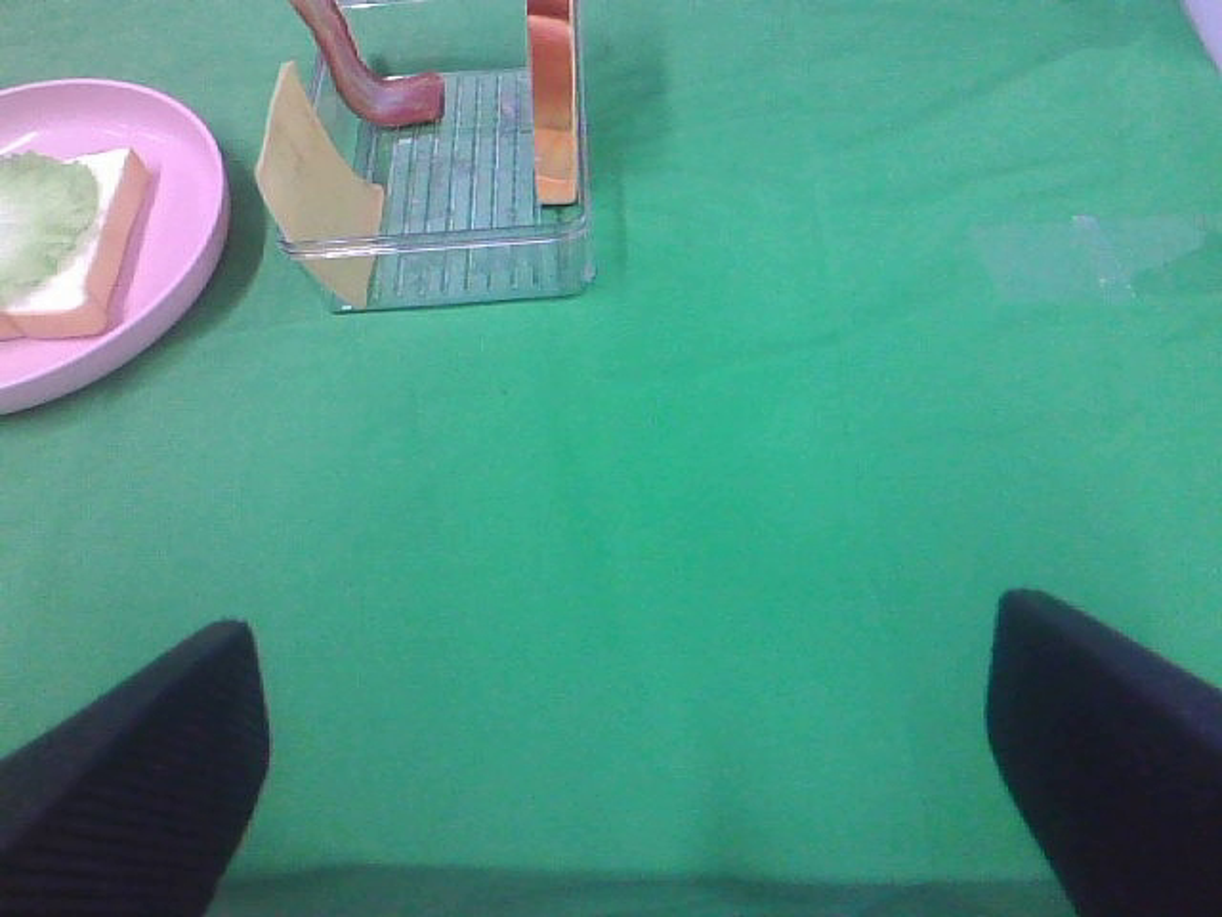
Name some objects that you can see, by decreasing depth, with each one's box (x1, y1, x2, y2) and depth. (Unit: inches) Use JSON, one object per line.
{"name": "pink plate", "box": [0, 78, 229, 413], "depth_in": 18.3}
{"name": "toy bread slice", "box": [0, 149, 149, 338], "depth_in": 16.5}
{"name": "toy bread slice", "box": [527, 0, 579, 204], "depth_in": 15.5}

